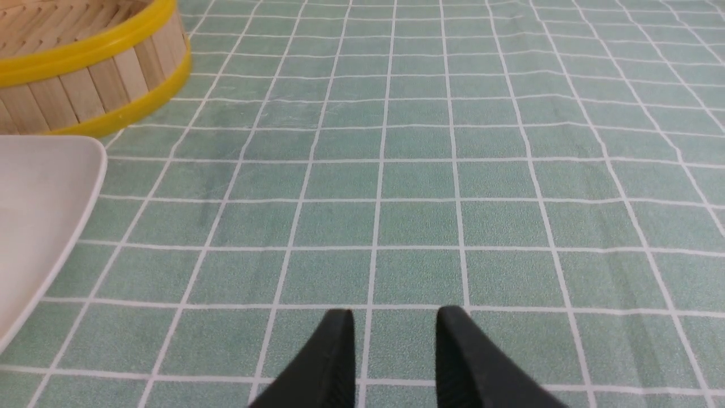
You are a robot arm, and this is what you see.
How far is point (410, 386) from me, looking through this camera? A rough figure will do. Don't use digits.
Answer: Twenty-three centimetres.
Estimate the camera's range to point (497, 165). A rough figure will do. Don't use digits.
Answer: Thirty-four centimetres.
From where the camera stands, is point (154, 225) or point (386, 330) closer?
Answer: Point (386, 330).
